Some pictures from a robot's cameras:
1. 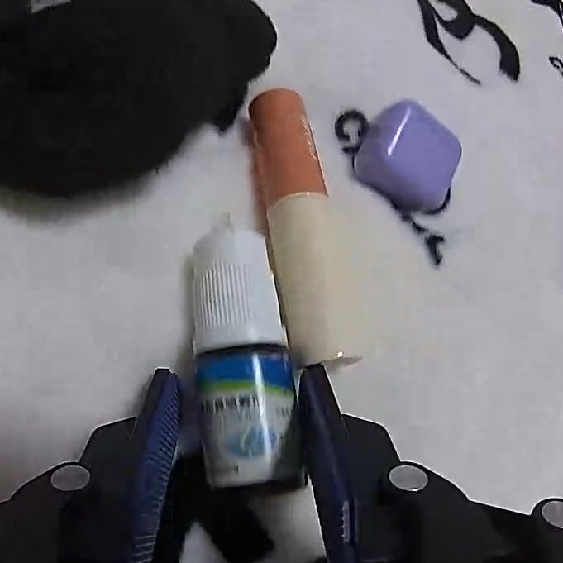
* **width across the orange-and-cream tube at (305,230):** 0.019 m
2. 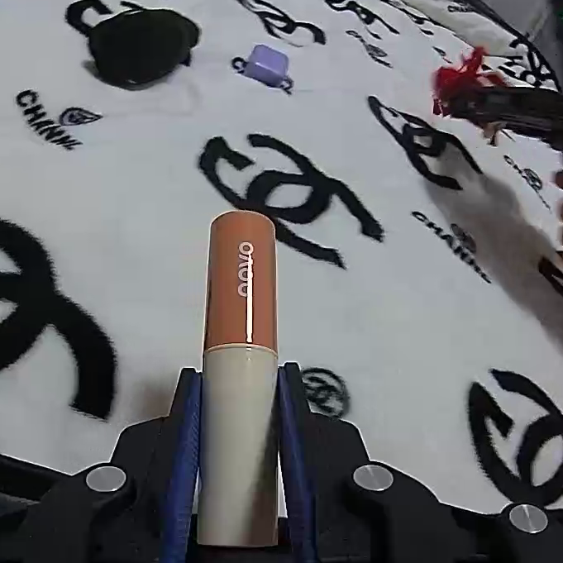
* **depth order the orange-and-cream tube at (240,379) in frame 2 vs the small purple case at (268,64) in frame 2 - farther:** the small purple case
